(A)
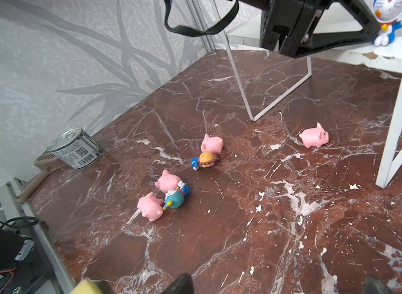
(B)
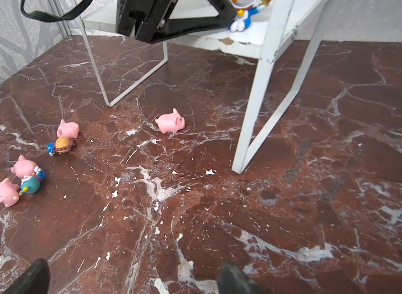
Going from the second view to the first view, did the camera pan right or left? Left
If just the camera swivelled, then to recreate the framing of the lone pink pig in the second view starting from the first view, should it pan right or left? Right
